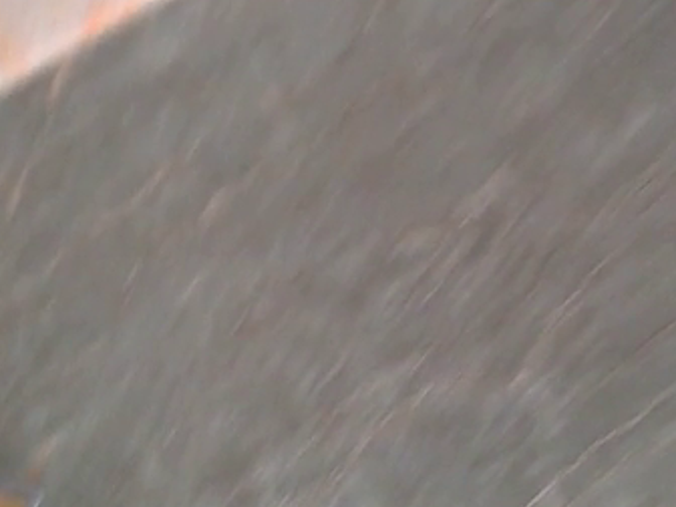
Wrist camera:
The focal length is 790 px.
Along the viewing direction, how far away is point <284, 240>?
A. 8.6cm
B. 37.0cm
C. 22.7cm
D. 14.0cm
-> B
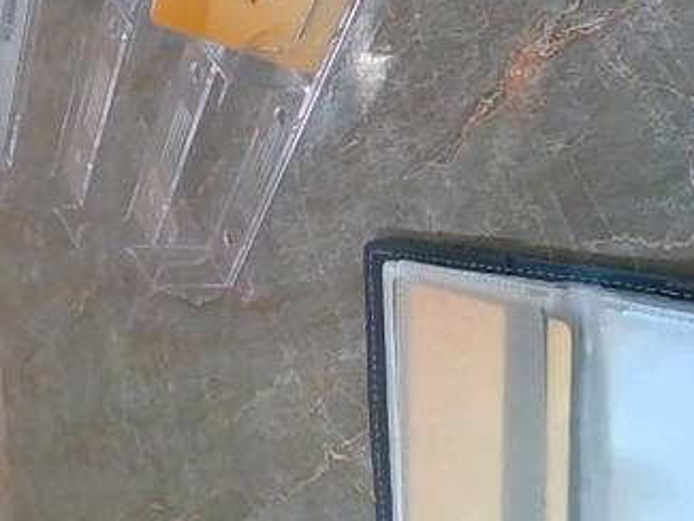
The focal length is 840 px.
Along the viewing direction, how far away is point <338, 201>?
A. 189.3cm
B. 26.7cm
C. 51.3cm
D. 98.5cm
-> B
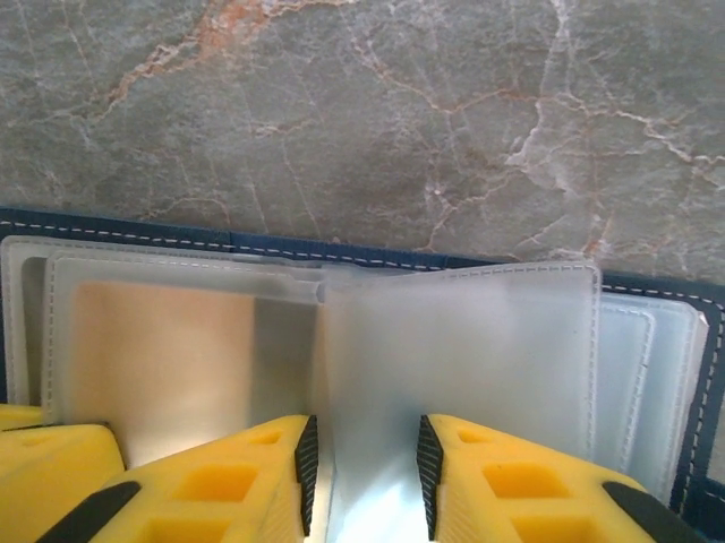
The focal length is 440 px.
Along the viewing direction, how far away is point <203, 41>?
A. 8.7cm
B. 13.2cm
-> A
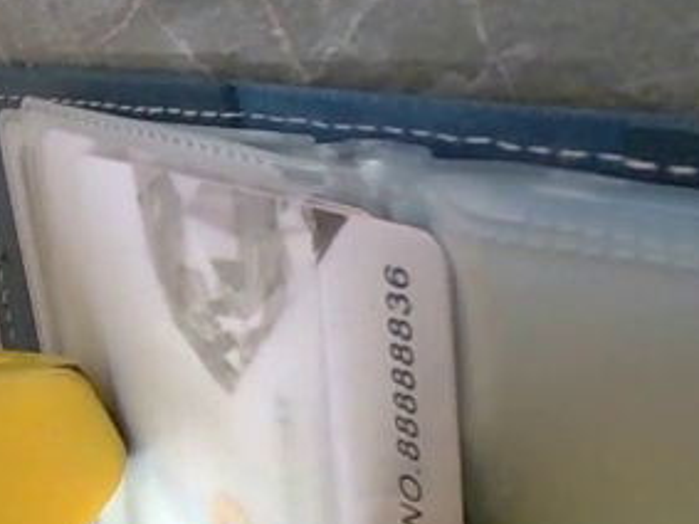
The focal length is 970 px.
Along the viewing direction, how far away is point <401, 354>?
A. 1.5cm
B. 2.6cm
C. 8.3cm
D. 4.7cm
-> C
